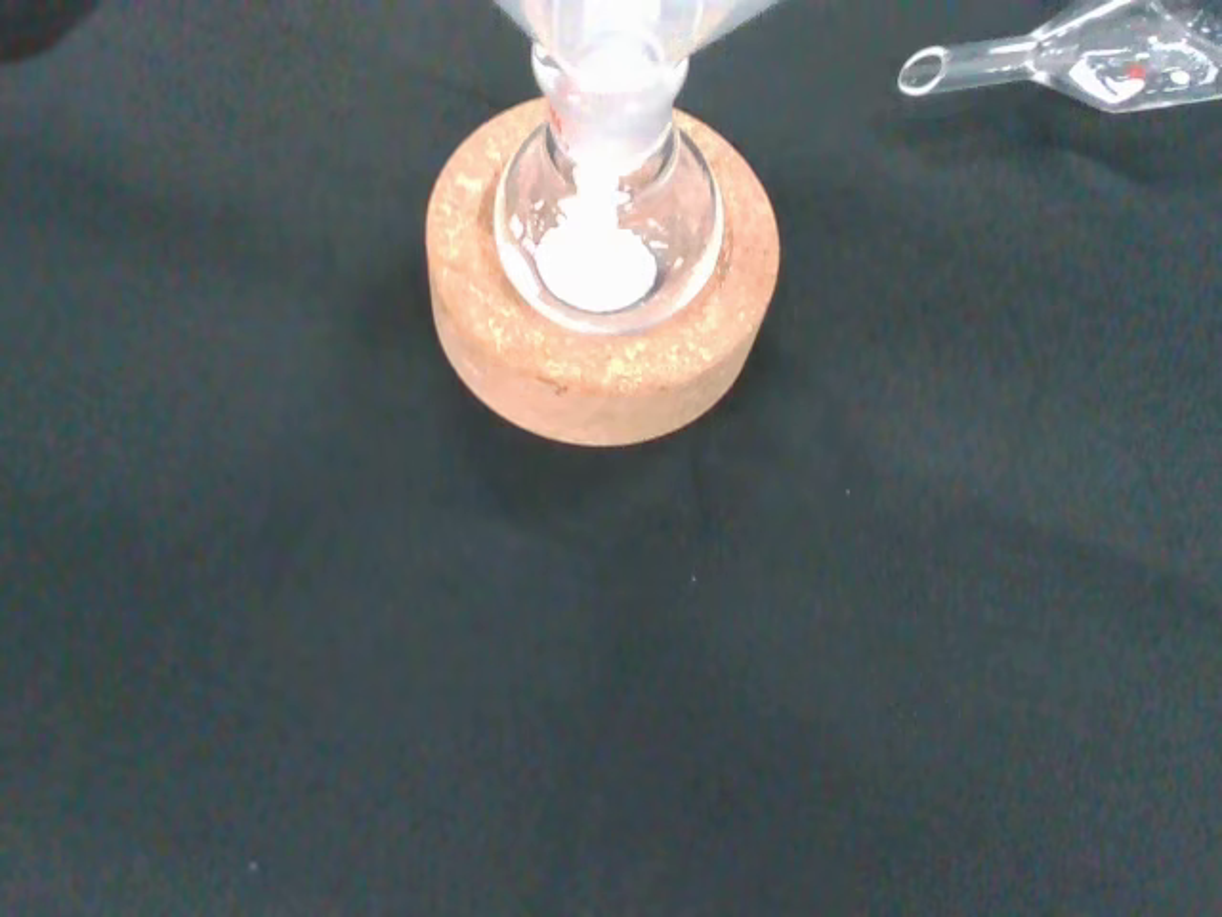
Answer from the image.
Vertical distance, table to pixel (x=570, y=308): 1.2 inches.
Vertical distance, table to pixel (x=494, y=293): 1.2 inches.
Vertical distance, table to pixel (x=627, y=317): 1.2 inches.
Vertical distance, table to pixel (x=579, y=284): 1.3 inches.
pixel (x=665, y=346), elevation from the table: 1.1 inches.
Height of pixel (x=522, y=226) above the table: 1.4 inches.
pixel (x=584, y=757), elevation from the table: 0.0 inches.
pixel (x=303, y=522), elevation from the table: 0.0 inches.
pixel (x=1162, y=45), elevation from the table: 0.7 inches.
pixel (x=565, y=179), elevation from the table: 2.1 inches.
